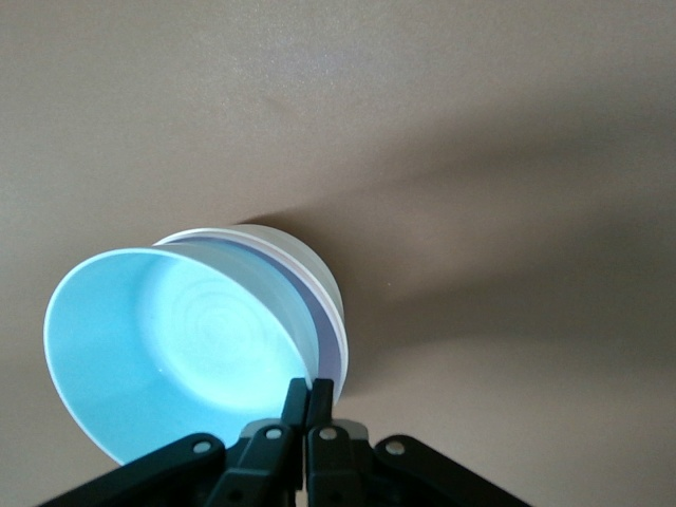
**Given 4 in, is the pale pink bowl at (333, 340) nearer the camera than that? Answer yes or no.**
no

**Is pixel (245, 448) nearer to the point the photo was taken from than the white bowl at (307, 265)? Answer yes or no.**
yes

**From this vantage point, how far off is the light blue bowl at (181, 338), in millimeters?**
Depth: 203 mm.

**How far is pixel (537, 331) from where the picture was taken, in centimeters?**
Close to 21.7 cm.

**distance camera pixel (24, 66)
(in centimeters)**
Maybe 22.4 cm.

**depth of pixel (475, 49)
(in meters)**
It's about 0.179 m away.

